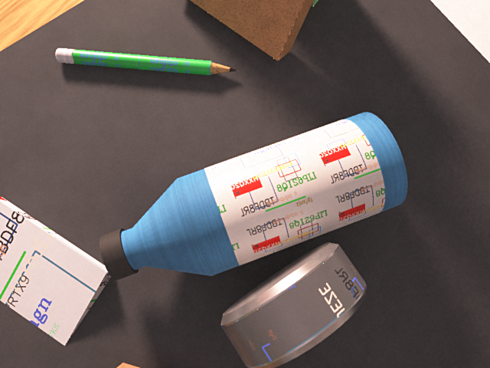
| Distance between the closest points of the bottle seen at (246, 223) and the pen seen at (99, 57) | 78 millimetres |
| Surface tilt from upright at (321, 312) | 79 deg |
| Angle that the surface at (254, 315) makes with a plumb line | 60 deg |
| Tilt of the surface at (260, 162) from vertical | 55 deg |
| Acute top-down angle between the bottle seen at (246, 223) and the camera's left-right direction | 20 deg |
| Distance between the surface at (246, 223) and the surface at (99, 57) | 183 millimetres |
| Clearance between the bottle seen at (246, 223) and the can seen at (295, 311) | 6 millimetres |
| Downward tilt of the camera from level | 78 deg |
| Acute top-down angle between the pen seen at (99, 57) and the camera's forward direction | 87 deg |
